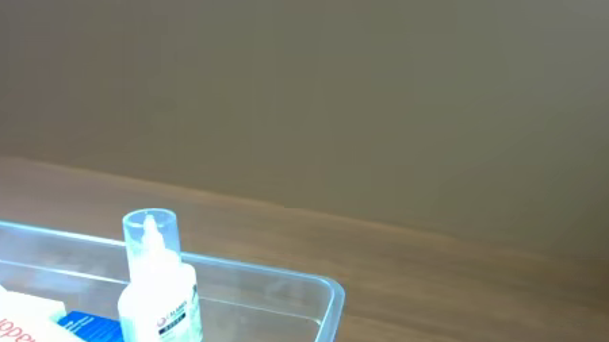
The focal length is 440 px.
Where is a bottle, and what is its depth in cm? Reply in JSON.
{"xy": [159, 302], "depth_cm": 26.4}
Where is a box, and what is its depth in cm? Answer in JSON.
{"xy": [269, 307], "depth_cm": 31.9}
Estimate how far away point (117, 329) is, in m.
0.320
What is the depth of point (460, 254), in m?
0.571
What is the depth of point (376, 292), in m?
0.473
